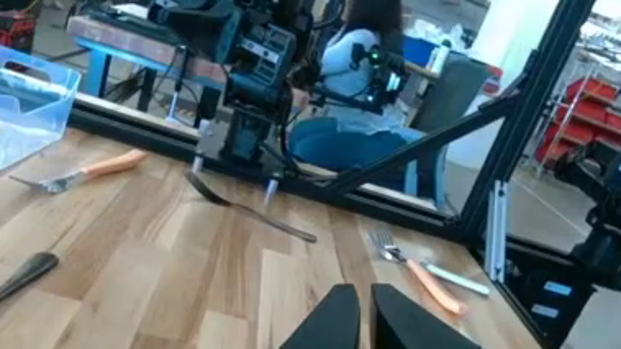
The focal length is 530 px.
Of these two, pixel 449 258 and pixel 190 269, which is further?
pixel 449 258

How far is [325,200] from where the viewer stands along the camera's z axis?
77.5cm

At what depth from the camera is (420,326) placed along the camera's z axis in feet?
0.266

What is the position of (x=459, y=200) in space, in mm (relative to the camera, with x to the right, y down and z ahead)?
(249, 45, 883)

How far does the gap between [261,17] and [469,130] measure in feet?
1.091

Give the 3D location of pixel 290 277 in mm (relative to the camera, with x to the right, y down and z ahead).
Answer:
(-19, 103, 524)

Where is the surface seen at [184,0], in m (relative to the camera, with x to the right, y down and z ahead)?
(-0.134, -0.184, 0.584)

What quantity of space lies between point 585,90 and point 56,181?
16.184 feet

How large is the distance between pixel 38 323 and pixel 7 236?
116mm

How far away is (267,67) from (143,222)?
224 mm

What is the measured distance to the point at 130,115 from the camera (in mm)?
797

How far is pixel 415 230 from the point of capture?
0.792 m

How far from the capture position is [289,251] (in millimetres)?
582

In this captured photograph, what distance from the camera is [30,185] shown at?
528mm

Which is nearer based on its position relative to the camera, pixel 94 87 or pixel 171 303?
pixel 171 303

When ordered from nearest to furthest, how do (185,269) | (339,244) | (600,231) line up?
(185,269)
(339,244)
(600,231)

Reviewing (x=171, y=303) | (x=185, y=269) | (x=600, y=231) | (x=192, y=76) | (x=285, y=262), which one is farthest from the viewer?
(x=192, y=76)

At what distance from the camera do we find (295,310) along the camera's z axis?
0.469m

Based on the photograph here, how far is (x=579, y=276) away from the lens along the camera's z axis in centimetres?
82.8

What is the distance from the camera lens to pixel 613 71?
455.1cm

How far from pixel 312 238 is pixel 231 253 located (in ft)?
0.435

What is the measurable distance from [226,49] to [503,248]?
1.493 feet

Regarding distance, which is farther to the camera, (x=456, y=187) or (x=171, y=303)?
(x=456, y=187)
